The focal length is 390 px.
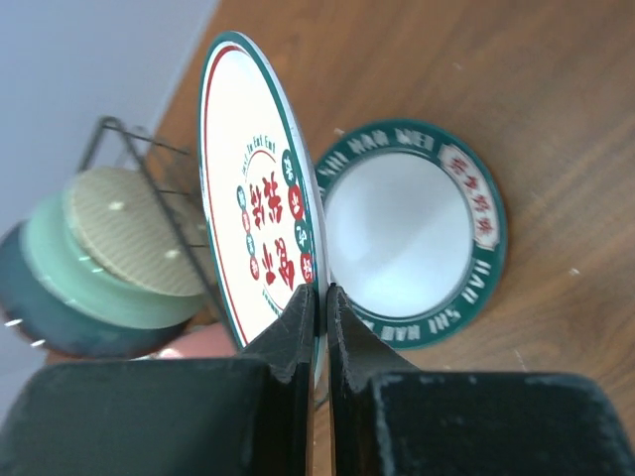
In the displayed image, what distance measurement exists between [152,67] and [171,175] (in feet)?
0.466

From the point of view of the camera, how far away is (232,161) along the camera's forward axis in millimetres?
251

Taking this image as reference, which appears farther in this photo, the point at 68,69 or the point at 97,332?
the point at 68,69

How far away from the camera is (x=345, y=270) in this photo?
1.287 feet

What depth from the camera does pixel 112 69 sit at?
48.1cm

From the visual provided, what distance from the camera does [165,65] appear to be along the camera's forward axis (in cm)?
51.7

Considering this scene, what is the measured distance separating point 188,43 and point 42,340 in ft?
1.296

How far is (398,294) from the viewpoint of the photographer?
0.356m

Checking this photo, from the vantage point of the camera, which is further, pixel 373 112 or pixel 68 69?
pixel 68 69

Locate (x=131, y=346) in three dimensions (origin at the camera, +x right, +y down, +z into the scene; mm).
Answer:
(-201, 106, 402)

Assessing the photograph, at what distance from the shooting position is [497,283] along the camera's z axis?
310 millimetres

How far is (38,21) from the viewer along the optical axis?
0.402 m

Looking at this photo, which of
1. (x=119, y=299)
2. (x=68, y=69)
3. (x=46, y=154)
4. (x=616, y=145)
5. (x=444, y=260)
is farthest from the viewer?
(x=46, y=154)

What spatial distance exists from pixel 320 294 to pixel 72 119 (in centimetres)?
52.1

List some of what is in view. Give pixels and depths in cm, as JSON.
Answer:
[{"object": "green-rimmed plate", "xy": [402, 233], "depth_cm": 35.6}, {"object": "white plate", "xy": [258, 198], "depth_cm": 23.3}]

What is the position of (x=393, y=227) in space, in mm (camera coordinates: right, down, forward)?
(63, -15, 361)

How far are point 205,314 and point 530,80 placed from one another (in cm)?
44.8

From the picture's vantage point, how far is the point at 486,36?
1.004ft
